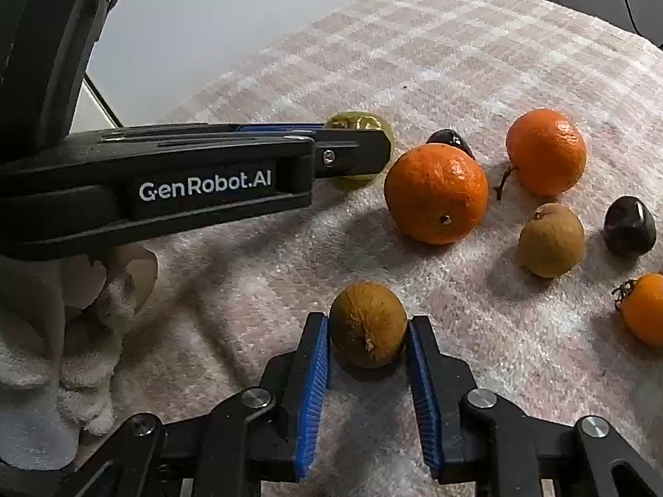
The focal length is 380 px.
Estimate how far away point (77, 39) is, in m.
0.06
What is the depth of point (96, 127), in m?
0.25
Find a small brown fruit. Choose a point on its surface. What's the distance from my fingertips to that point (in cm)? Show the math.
Where the fingertips would meet: at (366, 335), depth ~ 12.9 cm
Small brown fruit: at (367, 318), depth ~ 11.4 cm
Ahead = object depth - fingertip depth = 11.4 - 12.9 = -1.5 cm
Right of the fingertips ~ 0.0 cm
Down from the fingertips ~ -1.0 cm
Straight-line distance = sqrt(ahead**2 + right**2 + down**2) = sqrt((-1.5)**2 + 0.0**2 + (-1.0)**2) = 1.8 cm
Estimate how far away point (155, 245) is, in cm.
17.8
